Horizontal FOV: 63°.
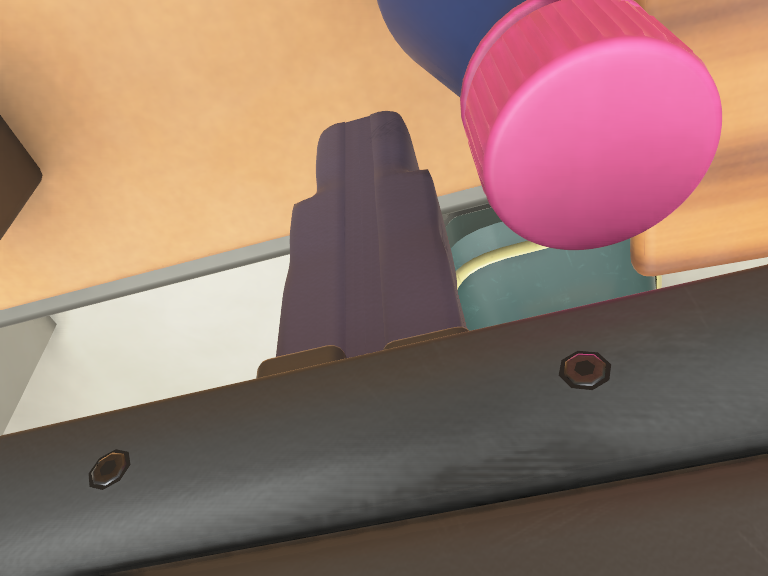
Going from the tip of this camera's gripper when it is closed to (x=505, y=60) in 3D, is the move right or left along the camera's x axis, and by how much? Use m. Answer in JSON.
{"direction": "right", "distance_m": 0.017}

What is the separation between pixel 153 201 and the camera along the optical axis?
265 millimetres

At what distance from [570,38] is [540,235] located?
0.022m

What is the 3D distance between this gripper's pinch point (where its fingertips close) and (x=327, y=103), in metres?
0.101

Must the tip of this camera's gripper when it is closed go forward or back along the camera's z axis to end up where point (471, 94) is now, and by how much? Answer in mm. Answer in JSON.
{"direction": "back", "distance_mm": 74}

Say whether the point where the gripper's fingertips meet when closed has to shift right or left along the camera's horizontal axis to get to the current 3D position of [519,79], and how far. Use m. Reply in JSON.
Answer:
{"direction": "right", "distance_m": 0.017}

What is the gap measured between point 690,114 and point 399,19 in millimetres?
65

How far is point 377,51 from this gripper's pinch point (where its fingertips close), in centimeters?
9.6

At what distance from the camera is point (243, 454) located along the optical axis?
0.063 metres

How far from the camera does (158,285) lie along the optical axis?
0.307 metres

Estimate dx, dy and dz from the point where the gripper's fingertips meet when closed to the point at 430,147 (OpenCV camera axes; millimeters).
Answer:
(22, -25, 106)

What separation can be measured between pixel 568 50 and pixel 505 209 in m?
0.018

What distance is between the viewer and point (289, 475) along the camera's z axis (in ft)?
0.197

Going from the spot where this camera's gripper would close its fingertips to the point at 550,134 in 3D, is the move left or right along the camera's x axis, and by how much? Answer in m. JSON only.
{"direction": "right", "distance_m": 0.021}

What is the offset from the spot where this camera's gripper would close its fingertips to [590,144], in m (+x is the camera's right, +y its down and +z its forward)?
(0.025, 0.017, -0.083)

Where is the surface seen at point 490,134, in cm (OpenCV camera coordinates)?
(1.1, -1.6, 6.6)

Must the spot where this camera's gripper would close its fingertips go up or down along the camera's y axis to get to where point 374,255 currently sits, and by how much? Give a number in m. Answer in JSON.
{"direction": "down", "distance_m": 0.027}

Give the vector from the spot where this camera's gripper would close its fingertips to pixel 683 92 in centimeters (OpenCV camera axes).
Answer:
(3.3, 1.2, -8.6)

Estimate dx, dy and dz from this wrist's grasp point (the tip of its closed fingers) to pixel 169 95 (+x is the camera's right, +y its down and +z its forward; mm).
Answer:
(-77, -41, 86)

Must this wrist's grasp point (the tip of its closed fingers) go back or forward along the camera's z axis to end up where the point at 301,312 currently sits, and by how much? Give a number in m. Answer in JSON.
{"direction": "back", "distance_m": 0.052}
